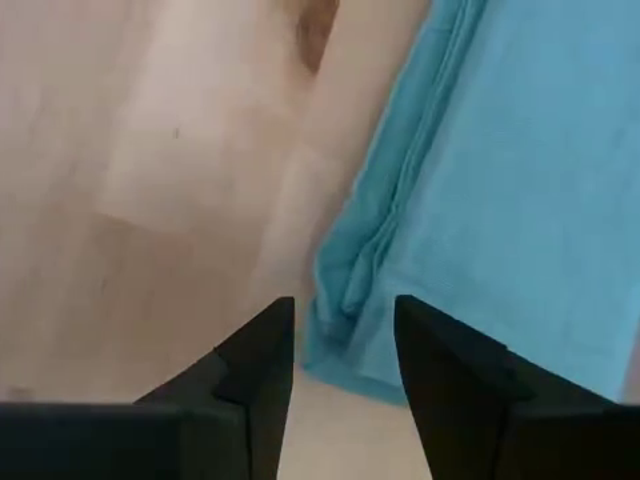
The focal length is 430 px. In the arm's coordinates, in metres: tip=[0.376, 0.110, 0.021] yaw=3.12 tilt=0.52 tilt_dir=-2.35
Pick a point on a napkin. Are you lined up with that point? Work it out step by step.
Napkin: at (518, 200)
Spot straight below the gripper: (323, 311)
Gap right in the image ~ 0.068 m
Gap up in the image ~ 0.033 m
Image right, in the arm's axes = (cos(yaw), sin(yaw)) = (cos(3.12), sin(3.12)) = (-1.000, 0.022)
Image up, in the arm's axes = (-sin(yaw), cos(yaw)) = (-0.022, -1.000)
Move = gap right * image right + gap up * image up = 0.068 * (-1.000, 0.022) + 0.033 * (-0.022, -1.000) = (-0.069, -0.032) m
Target = tip + move = (0.376, 0.110) + (-0.069, -0.032) = (0.307, 0.078) m
Length of the move = sqrt((-0.069)**2 + (-0.032)**2) = 0.076 m
Lined up (within 0.02 m)? 0.076 >= 0.02, so no
